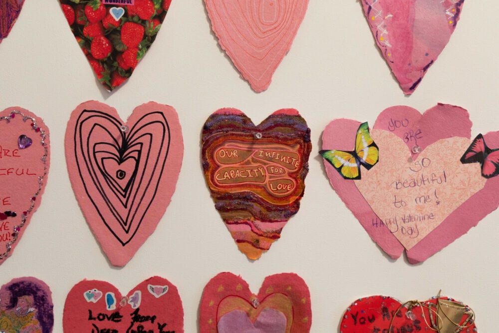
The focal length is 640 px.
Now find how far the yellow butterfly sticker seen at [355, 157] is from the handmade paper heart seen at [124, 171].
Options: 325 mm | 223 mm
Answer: 223 mm
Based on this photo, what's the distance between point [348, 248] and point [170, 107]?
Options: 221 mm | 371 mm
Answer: 221 mm
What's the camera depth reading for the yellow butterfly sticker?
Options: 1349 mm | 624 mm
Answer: 624 mm
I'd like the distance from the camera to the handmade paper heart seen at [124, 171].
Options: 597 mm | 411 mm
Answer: 597 mm
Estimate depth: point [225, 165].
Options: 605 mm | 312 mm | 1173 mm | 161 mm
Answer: 605 mm
